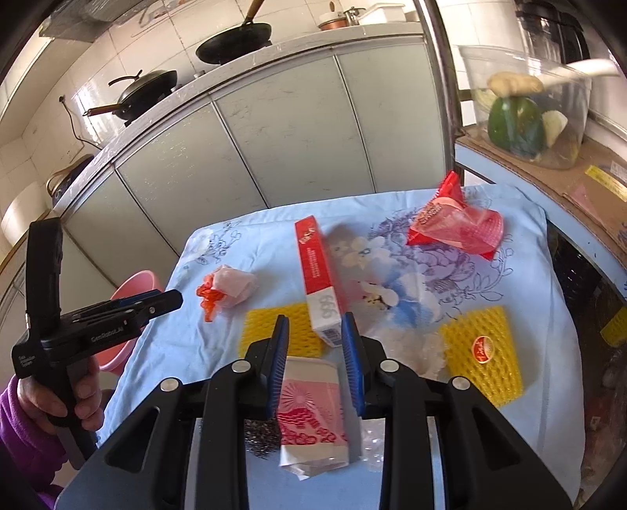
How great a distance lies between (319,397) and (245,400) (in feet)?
0.333

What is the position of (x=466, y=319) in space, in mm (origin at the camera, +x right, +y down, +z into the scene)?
(115, 46, 151)

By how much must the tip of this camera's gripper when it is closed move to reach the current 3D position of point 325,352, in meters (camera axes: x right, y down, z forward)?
(0.009, 0.042, 0.063)

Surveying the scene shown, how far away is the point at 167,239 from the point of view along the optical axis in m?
0.764

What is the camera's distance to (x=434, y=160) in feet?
2.856

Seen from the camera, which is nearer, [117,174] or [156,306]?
[156,306]

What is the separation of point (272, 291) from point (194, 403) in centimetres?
20.1

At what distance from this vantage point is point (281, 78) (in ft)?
1.830

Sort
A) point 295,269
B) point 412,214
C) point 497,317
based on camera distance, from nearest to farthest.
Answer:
point 497,317 < point 412,214 < point 295,269

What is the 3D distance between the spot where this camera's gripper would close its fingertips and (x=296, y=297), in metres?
0.118

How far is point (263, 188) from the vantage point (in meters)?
0.766

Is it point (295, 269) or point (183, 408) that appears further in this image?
point (295, 269)

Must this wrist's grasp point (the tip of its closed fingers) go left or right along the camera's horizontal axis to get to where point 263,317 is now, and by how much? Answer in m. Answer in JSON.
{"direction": "left", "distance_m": 0.050}

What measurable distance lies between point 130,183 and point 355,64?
821mm

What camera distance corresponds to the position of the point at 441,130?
78.6 centimetres

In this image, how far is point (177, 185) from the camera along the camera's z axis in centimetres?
66.6

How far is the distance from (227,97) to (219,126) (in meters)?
0.092

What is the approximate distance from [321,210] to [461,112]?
286 mm

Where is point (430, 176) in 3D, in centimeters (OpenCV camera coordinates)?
(50.2, -35.5, 91.8)

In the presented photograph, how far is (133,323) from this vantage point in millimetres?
129

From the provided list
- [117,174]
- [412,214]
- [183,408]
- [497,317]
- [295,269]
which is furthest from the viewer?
[117,174]

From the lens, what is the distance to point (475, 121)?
0.935ft

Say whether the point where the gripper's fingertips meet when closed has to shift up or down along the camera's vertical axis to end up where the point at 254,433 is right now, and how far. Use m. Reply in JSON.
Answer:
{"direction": "down", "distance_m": 0.087}

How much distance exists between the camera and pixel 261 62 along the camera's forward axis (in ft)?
1.647

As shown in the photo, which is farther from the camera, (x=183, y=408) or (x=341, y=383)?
(x=341, y=383)

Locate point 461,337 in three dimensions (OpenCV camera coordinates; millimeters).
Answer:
(107, 58, 145)

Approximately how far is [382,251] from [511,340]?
0.159 meters
